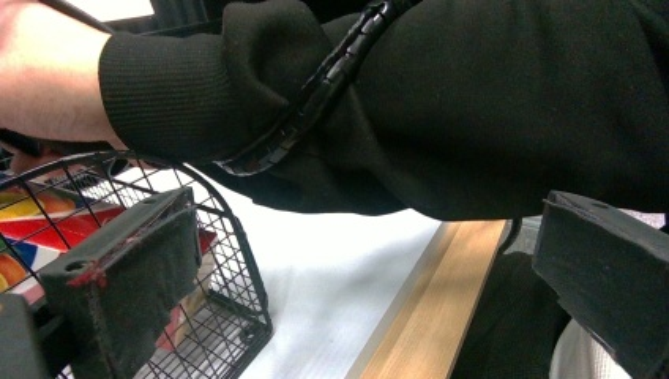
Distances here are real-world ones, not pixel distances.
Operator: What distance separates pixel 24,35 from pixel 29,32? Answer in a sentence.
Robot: Measured point to point, pixel 24,35 and pixel 29,32 are 0.2 centimetres apart.
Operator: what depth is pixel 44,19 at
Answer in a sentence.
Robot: The distance between the lens and pixel 44,19 is 14.2 centimetres.
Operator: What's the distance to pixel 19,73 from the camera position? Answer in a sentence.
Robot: Pixel 19,73 sits 13.6 centimetres from the camera.
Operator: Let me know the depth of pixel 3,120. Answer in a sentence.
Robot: The camera depth at pixel 3,120 is 14.7 centimetres.
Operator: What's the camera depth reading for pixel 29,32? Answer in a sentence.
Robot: Looking through the camera, pixel 29,32 is about 13.7 centimetres away.
